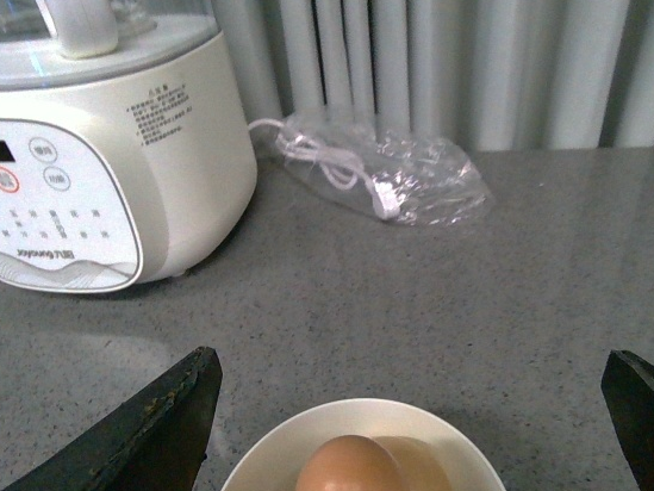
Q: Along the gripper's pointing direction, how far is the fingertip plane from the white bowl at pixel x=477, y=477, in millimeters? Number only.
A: 46
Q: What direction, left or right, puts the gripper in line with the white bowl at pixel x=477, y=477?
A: right
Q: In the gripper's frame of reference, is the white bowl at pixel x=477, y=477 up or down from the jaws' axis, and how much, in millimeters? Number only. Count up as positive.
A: -105
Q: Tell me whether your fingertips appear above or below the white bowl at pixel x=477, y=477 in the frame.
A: above
